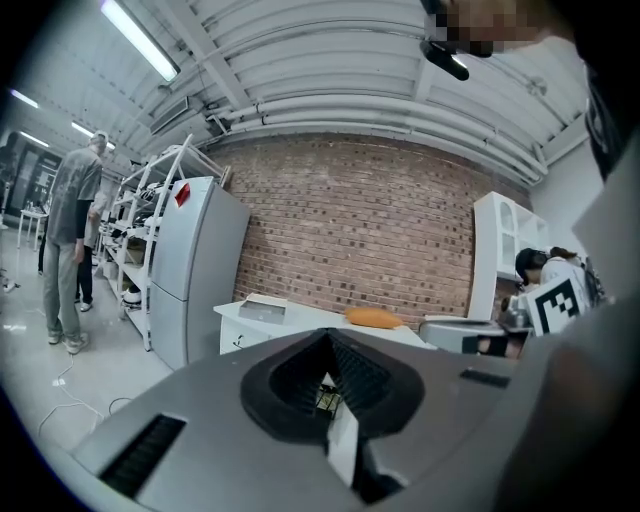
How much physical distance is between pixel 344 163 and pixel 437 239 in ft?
3.604

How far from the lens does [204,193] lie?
801 mm

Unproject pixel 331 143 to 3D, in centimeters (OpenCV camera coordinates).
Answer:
(9.5, -117.8, 136.5)

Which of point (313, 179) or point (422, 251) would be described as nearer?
point (422, 251)

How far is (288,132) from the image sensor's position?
1471mm

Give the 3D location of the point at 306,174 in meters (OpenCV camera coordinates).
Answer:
(-0.154, -0.794, 1.360)

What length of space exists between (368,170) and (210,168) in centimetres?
163.5

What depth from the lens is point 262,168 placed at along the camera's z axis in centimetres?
145.6

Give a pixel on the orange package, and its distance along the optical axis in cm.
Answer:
(374, 318), 90.7 cm

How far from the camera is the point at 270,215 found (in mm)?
1368

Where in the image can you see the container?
[263, 310]

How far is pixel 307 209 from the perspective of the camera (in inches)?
51.78

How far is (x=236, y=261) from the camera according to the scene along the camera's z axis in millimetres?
1262

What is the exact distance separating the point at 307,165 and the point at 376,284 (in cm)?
129.3

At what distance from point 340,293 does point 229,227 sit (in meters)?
1.050

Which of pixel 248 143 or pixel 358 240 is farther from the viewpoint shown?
pixel 248 143

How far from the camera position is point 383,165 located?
4.112 feet

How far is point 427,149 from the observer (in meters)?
1.203

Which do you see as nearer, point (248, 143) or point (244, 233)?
point (244, 233)
